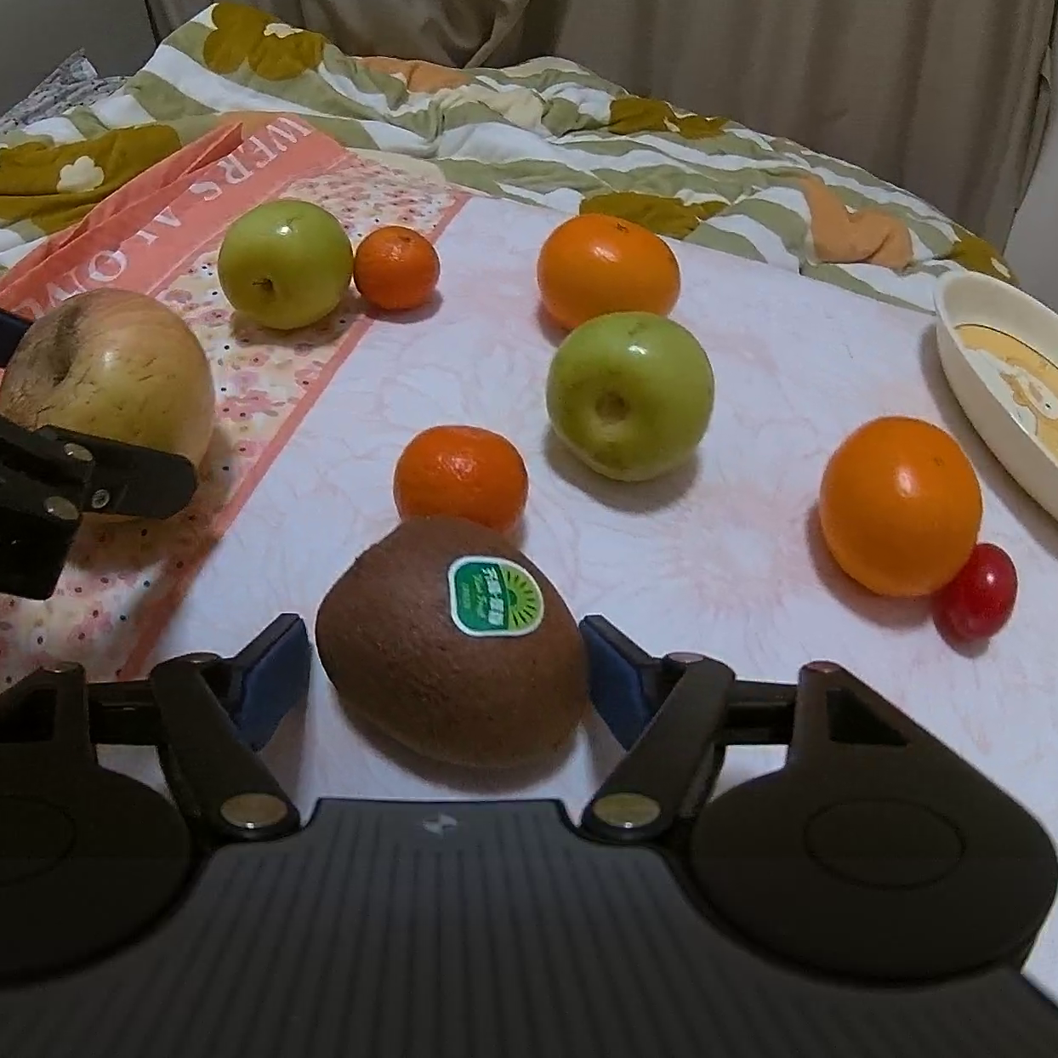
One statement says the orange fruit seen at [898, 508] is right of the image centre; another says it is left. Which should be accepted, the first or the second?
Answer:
the first
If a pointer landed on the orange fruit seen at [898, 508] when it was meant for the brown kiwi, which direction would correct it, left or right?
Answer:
left
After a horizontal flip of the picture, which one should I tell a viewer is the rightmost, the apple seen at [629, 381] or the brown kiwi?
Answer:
the brown kiwi
